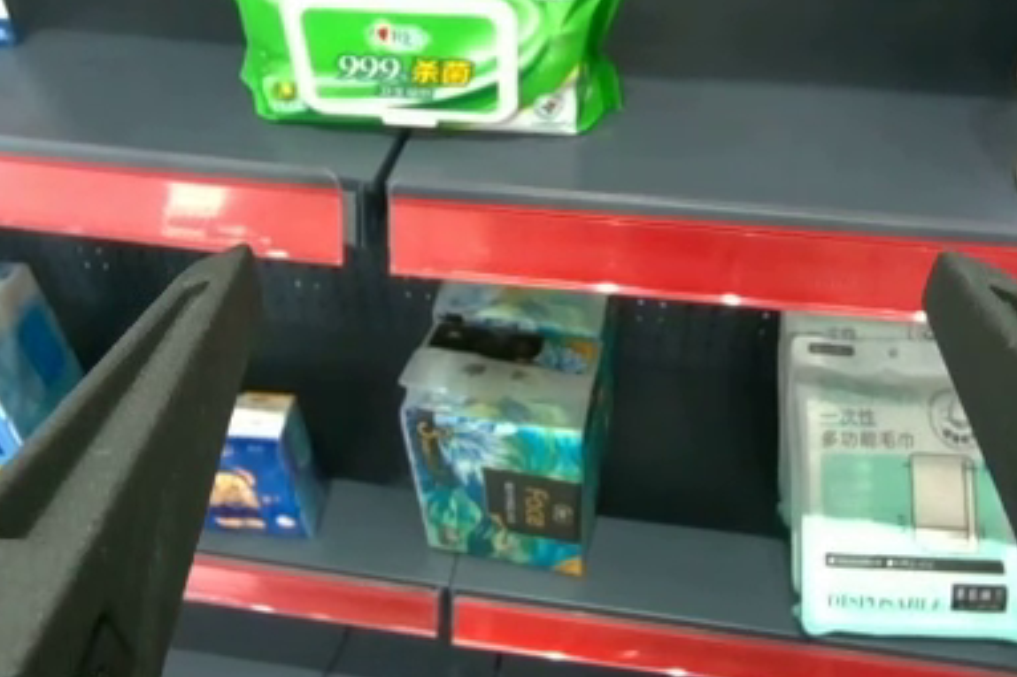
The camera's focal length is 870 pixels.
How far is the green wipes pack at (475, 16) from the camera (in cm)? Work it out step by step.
Physical size ≈ 18.4 cm
Endpoints: (240, 9), (609, 21)
Apparent size = √((609 - 240)² + (21 - 9)²) = 369 px
Depth = focal length × physical size / apparent size = 870 × 18.4 / 369 = 43.4 cm
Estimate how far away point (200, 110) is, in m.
0.484
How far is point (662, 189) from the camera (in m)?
0.433
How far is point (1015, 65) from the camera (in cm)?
52.8
